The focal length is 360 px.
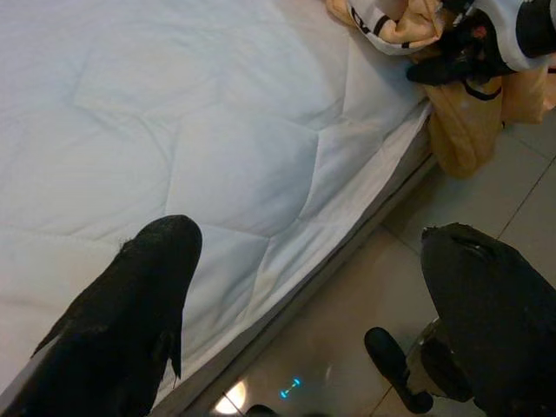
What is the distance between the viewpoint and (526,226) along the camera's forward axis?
958 mm

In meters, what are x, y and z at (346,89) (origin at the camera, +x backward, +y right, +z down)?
(-0.339, 0.062, -0.115)

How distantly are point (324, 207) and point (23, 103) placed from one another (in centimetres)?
26.9

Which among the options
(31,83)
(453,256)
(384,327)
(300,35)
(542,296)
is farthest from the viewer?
(384,327)

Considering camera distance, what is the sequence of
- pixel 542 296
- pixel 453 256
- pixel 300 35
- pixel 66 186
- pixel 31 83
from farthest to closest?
pixel 300 35
pixel 31 83
pixel 66 186
pixel 453 256
pixel 542 296

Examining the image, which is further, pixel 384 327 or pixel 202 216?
pixel 384 327

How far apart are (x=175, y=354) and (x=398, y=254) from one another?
2.895ft

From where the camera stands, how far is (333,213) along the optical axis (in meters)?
0.34

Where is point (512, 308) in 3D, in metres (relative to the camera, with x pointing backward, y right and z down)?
(-0.065, 0.043, 0.019)

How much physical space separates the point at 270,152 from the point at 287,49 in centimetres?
11.1

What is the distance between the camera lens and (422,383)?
23.05 inches

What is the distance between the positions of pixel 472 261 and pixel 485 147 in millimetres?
432

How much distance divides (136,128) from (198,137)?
5.0 cm

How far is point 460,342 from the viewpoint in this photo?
7.7 centimetres

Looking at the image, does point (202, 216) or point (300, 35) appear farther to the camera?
point (300, 35)

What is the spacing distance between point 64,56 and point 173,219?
307mm

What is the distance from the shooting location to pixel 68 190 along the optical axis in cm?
25.7

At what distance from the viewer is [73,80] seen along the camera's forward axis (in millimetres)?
300

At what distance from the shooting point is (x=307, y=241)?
1.077ft

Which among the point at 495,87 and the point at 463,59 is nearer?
the point at 463,59

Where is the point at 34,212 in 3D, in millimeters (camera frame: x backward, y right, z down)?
(-248, -175, 3)

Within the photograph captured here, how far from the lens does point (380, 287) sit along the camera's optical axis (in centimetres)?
86.4

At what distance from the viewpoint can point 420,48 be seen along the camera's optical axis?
0.30 metres
